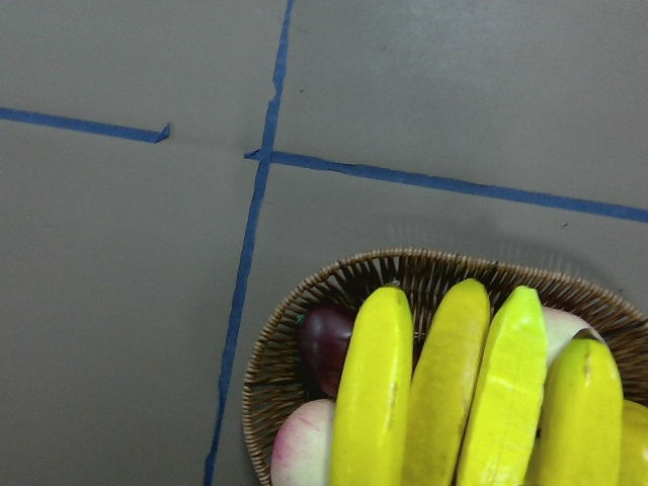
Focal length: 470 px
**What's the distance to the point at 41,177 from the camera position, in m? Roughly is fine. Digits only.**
0.40

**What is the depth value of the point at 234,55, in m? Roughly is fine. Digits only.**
0.39

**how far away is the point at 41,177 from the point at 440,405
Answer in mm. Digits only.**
369

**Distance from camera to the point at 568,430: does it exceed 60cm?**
No.

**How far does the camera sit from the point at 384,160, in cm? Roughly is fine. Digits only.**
38

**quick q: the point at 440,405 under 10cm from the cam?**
No.

